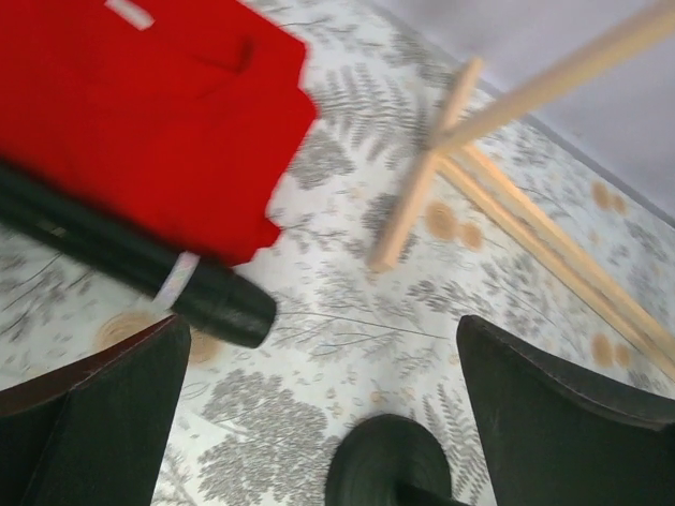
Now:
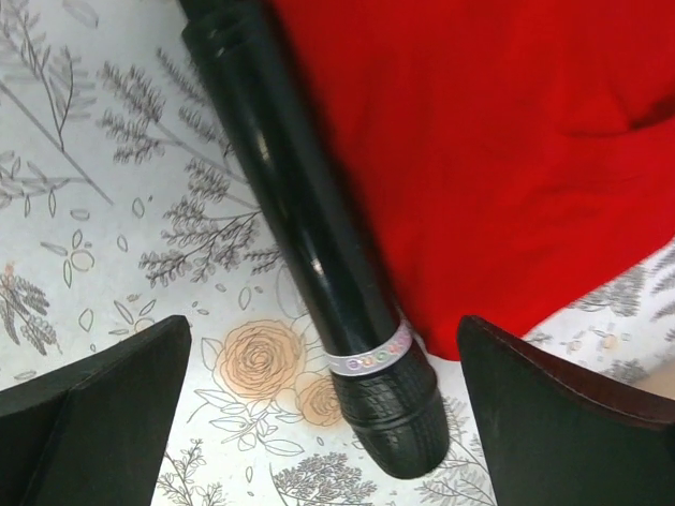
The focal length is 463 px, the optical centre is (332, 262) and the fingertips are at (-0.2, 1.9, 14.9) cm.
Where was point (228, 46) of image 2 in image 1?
out of view
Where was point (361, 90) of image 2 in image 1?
[56, 150]
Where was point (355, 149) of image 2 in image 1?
[78, 181]
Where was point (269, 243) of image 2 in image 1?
[77, 271]
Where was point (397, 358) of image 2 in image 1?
[192, 270]
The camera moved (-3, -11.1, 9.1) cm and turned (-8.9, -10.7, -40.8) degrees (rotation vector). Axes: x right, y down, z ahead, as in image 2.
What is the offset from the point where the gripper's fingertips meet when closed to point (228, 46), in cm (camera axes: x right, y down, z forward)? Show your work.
In image 1: out of view, so can't triangulate
Depth by eye ≈ 15.0 cm
Right of the camera = (x − centre x) × depth ÷ focal length = (228 − 332) × 15.0 ÷ 463 = -3.4 cm
Down from the camera = (y − centre y) × depth ÷ focal length = (46 − 262) × 15.0 ÷ 463 = -7.0 cm
Offset = (right, down, depth) − fingertips = (-3.4, -7.0, 15.0) − (-0.2, 1.9, 14.9) = (-3.2, -8.9, 0.1) cm
Would closing now pinch that exact spot? no
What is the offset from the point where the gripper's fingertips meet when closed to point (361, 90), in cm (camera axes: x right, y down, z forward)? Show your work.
In image 1: (56, 150)
Lens distortion: small
Without the rotation = (56, 150) rotated by (8.9, 10.7, 40.8) degrees = (301, -42)
Parallax in y = -42 − 90 = -132 px
Pixels from centre = -42 − 262 = -304 px
Depth = (focal length × move down − pixels from centre × move ahead) ÷ parallax = (463 × (-11.1) − (-304) × 9.1) ÷ (-132) = (-5139.3 − (-2766.4)) ÷ (-132) = -2372.9 ÷ (-132) = 18.0 cm
Right of the camera = (x − centre x) × depth ÷ focal length = (361 − 332) × 18.0 ÷ 463 = 1.1 cm
Down from the camera = (y − centre y) × depth ÷ focal length = (90 − 262) × 18.0 ÷ 463 = -6.7 cm
Offset = (right, down, depth) − fingertips = (1.1, -6.7, 18.0) − (-0.2, 1.9, 14.9) = (1.3, -8.6, 3.1) cm
Would closing now pinch that exact spot? no
